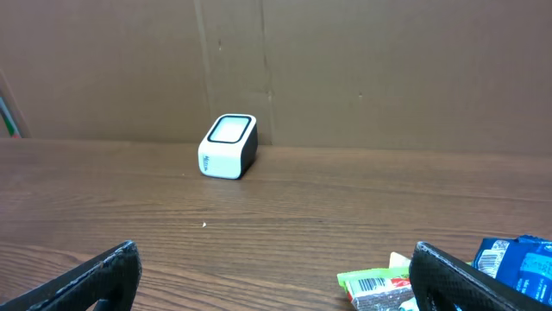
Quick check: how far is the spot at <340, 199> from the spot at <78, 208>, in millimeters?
441 mm

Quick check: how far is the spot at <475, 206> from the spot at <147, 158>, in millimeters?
635 mm

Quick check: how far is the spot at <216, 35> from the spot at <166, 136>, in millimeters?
297 mm

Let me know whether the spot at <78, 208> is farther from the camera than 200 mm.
Yes

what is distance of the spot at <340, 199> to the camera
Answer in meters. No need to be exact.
0.45 m

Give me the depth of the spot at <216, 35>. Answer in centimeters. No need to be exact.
59 cm

